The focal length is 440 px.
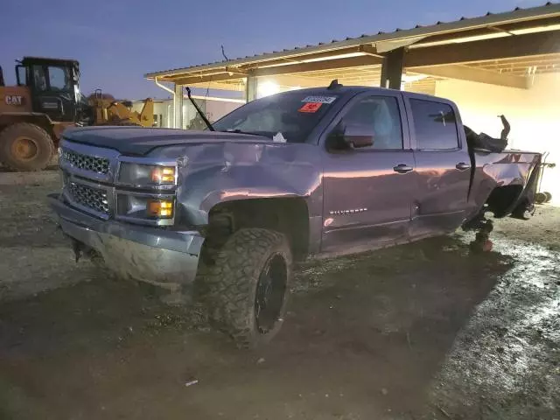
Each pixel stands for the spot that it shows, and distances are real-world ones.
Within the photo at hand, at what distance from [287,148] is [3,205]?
20.0ft

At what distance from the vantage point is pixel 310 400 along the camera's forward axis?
2.50 metres

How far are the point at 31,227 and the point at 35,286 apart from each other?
7.46 feet

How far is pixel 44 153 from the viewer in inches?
463

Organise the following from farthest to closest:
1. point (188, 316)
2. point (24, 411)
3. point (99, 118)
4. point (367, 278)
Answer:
1. point (99, 118)
2. point (367, 278)
3. point (188, 316)
4. point (24, 411)

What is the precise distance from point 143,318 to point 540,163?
5.51 meters

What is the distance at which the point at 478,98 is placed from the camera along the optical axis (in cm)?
1452

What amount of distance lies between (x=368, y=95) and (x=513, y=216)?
3.67 m

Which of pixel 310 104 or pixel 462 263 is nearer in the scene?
pixel 310 104

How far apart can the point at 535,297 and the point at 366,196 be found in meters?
2.17

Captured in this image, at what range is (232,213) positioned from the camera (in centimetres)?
305

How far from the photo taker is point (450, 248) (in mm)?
6145

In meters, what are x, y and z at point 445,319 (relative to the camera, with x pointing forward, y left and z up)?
(3.73, -1.39, -0.92)

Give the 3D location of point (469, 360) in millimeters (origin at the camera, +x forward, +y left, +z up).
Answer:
(3055, -1304, -1033)

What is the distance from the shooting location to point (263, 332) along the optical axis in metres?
3.06

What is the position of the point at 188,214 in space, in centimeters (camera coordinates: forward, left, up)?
(255, 53, -3)

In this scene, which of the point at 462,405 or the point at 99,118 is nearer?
the point at 462,405

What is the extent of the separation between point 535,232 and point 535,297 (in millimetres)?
3614

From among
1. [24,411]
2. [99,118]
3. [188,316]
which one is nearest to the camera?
[24,411]

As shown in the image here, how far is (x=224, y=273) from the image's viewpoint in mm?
2811

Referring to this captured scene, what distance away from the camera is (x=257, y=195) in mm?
2830

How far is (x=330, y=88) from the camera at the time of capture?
12.8 feet

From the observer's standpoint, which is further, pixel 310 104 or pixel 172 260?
pixel 310 104
